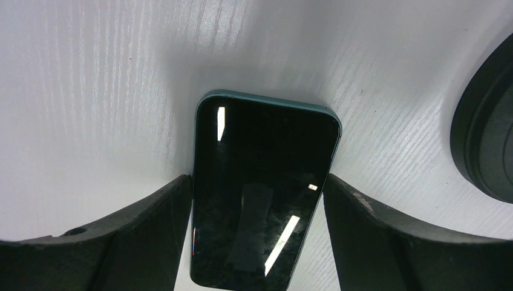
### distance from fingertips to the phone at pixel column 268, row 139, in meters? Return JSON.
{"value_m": 0.031}

